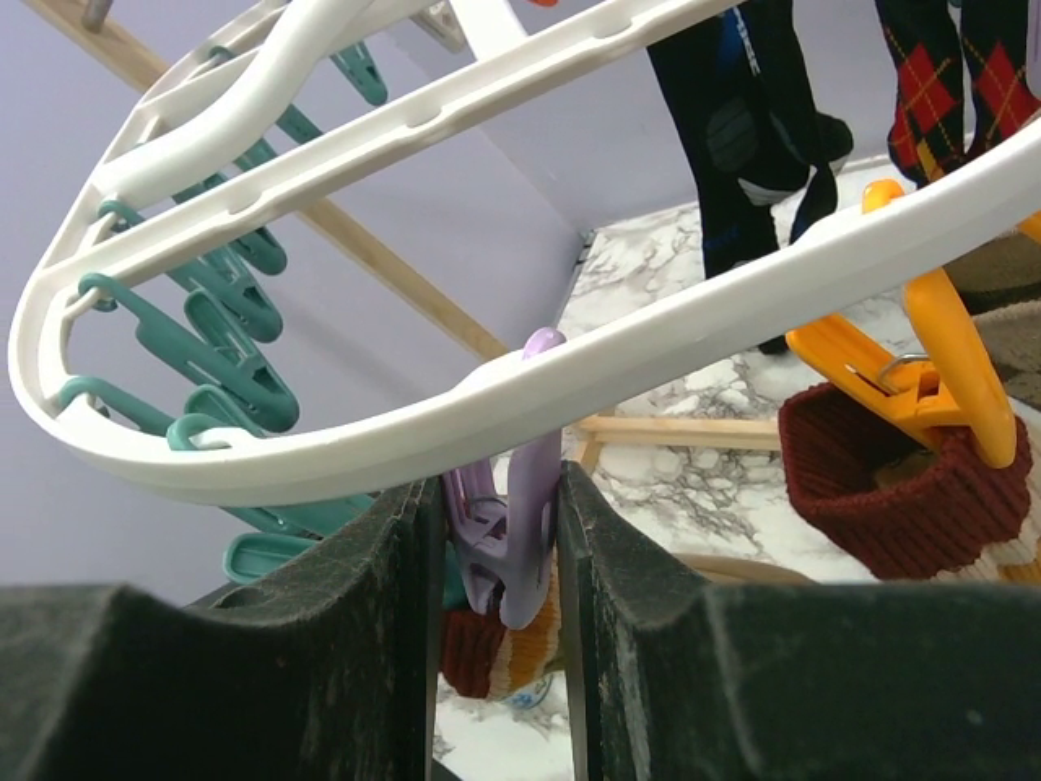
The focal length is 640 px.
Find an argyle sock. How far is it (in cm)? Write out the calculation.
Position in the image: (927, 137)
Edge pixels: (897, 93), (961, 87)
Apparent span = sqrt((961 - 897)**2 + (93 - 87)**2) = 64 px
Real span ~ 3.1 cm
Depth = focal length * real span / apparent span = 640 * 3.1 / 64 = 31.0 cm
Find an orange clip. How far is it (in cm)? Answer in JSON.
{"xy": [923, 394], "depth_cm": 12.7}
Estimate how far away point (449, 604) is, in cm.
14.3
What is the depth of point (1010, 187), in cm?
9.1
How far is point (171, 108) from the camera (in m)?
0.290
